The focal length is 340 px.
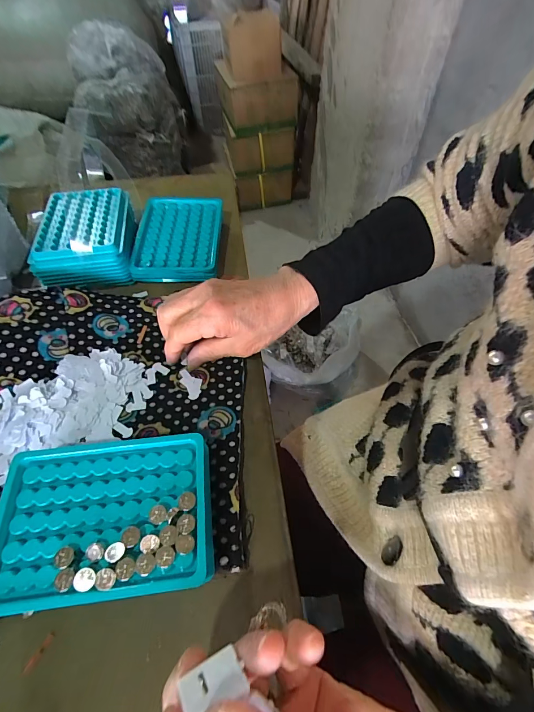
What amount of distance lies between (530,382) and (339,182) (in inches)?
55.59

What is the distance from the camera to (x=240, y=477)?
258 mm

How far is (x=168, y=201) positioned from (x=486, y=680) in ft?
1.760

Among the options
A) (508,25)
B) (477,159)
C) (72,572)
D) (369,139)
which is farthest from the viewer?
(369,139)

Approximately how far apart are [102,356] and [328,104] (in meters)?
1.466

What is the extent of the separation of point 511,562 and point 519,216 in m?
0.168

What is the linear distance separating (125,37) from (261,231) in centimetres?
85.3

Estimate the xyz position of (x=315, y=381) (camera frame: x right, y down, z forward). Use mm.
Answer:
(142, 78, 1003)

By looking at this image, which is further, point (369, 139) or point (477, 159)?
point (369, 139)

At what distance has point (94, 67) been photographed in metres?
1.412

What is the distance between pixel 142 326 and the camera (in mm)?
341

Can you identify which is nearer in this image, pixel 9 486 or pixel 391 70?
pixel 9 486

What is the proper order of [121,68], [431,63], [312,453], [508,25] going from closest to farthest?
[312,453], [508,25], [431,63], [121,68]

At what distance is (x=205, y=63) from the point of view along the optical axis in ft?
7.135

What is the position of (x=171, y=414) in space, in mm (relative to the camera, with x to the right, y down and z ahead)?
(-83, 52, 293)

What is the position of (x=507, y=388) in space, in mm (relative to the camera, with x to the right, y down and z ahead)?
(117, 16, 166)

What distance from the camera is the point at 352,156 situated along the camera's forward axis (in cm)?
121.9

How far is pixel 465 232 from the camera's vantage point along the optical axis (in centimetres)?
30.2

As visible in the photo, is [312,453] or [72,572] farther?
[312,453]

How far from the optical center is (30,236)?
1.530ft

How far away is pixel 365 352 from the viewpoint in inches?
47.30

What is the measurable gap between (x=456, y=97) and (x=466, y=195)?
855mm

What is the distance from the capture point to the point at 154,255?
40.1cm
